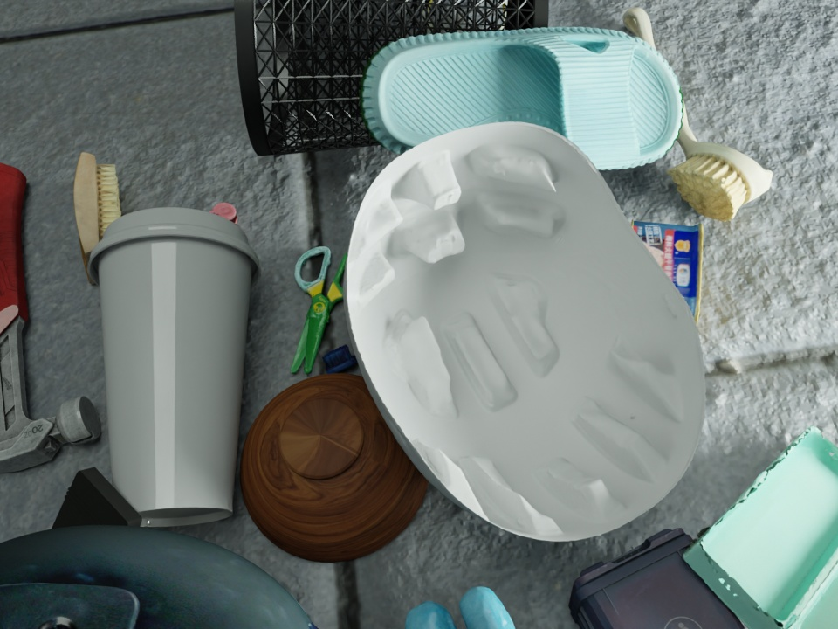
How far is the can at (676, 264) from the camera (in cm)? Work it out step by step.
Edge pixels: (631, 221), (698, 319)
Physical span across the line of sight ~ 9.6 cm
Span in the image = sqrt((698 - 631)**2 + (319 - 221)**2) = 119 px
Focal length ~ 800 px
Depth = focal length * physical span / span in the image = 800 * 9.6 / 119 = 64.5 cm
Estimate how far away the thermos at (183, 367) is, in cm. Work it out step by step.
Edge pixels: (173, 206), (173, 526)
Physical span across the line of sight ~ 24.4 cm
Span in the image = 526 - 206 = 320 px
Depth = focal length * physical span / span in the image = 800 * 24.4 / 320 = 61.0 cm
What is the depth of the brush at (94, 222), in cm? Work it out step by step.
Edge pixels: (80, 155), (94, 281)
Physical span across the line of sight ~ 11.5 cm
Span in the image = sqrt((94 - 80)**2 + (281 - 155)**2) = 127 px
Depth = focal length * physical span / span in the image = 800 * 11.5 / 127 = 72.4 cm
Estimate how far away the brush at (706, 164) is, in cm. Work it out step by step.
Edge pixels: (622, 17), (762, 194)
Physical span across the line of sight ~ 21.1 cm
Span in the image = sqrt((762 - 622)**2 + (194 - 17)**2) = 226 px
Depth = focal length * physical span / span in the image = 800 * 21.1 / 226 = 74.7 cm
